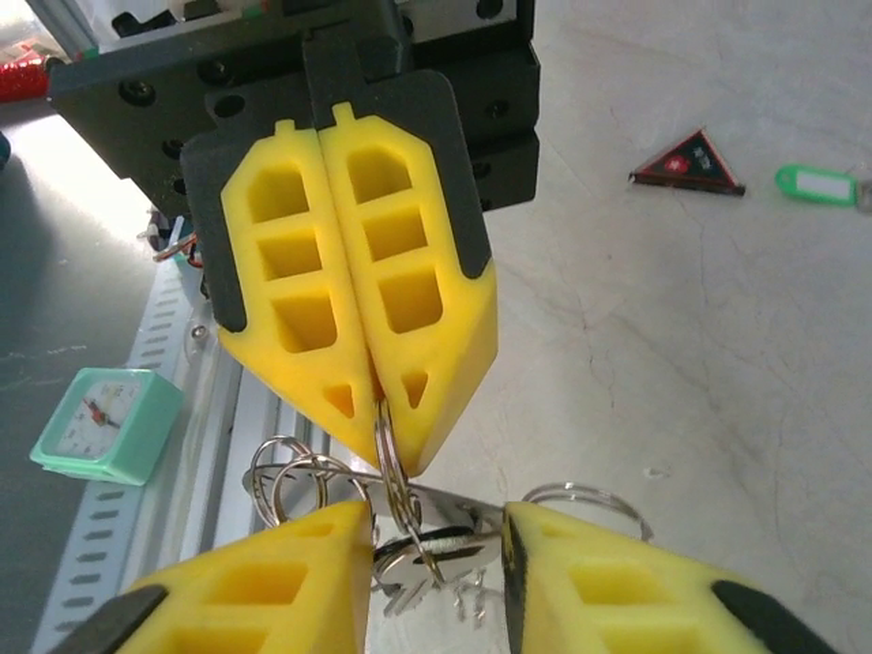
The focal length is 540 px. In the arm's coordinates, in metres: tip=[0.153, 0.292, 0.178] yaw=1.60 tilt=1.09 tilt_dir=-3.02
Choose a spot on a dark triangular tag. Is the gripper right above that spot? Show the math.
Dark triangular tag: at (691, 164)
Where the gripper would land: (504, 638)
Offset right in the picture: about 0.145 m
Offset up in the picture: about 0.265 m
Picture right, in the arm's axes = (cos(yaw), sin(yaw)) = (cos(1.60), sin(1.60)) = (-0.029, 1.000)
Picture up, in the arm's axes = (-sin(yaw), cos(yaw)) = (-1.000, -0.029)
Move = offset right * picture right + offset up * picture up = 0.145 * (-0.029, 1.000) + 0.265 * (-1.000, -0.029) = (-0.269, 0.137) m
Target = tip + move = (0.153, 0.292) + (-0.269, 0.137) = (-0.116, 0.429) m
Length of the move = sqrt((-0.269)^2 + 0.137^2) = 0.302 m
Lined up (within 0.02 m)? 0.302 >= 0.02, so no
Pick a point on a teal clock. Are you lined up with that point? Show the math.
Teal clock: at (106, 429)
Where the gripper would land: (504, 638)
Offset right in the picture: about -0.213 m
Offset up in the picture: about 0.103 m
Picture right, in the arm's axes = (cos(yaw), sin(yaw)) = (cos(1.60), sin(1.60)) = (-0.029, 1.000)
Picture up, in the arm's axes = (-sin(yaw), cos(yaw)) = (-1.000, -0.029)
Move = offset right * picture right + offset up * picture up = -0.213 * (-0.029, 1.000) + 0.103 * (-1.000, -0.029) = (-0.097, -0.216) m
Target = tip + move = (0.153, 0.292) + (-0.097, -0.216) = (0.056, 0.076) m
Length of the move = sqrt((-0.097)^2 + (-0.216)^2) = 0.237 m
Lined up (within 0.02 m)? 0.237 >= 0.02, so no
